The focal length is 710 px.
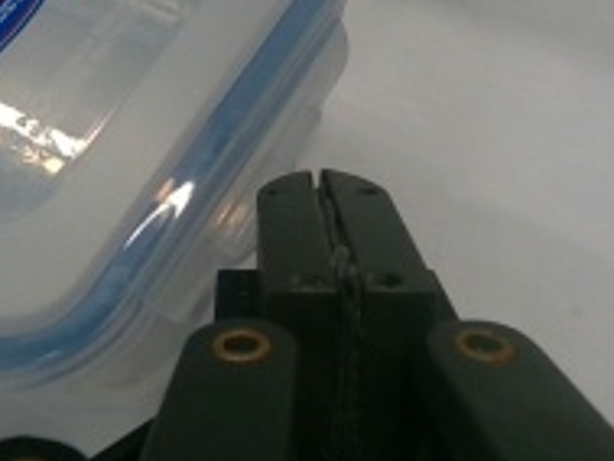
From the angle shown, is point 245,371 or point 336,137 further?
point 336,137

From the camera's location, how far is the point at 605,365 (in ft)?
0.436

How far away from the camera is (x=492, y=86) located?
0.157 meters

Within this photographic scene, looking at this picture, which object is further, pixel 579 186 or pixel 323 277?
pixel 579 186

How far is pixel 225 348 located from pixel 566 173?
10.0 centimetres

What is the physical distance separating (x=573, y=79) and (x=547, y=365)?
103 mm

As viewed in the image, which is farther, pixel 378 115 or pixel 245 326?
pixel 378 115

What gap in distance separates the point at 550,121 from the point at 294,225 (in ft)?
0.274

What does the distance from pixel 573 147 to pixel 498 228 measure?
2.5 centimetres

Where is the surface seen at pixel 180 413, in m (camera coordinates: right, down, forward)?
(-0.011, 0.016, 0.061)

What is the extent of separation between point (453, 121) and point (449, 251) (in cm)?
3.0

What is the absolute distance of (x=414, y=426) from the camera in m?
0.077

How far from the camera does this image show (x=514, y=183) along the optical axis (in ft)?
0.484

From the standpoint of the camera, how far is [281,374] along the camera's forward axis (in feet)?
0.221

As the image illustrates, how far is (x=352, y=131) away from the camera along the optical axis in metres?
0.154

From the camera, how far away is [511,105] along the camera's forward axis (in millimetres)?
155

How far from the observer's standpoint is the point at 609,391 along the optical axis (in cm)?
13.1

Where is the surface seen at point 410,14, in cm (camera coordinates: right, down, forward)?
(2.4, -5.1, 16.6)

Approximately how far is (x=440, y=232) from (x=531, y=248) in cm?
1.8

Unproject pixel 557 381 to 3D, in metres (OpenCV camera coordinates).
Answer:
(0.023, 0.014, 0.068)

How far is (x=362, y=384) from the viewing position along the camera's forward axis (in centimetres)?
7.8
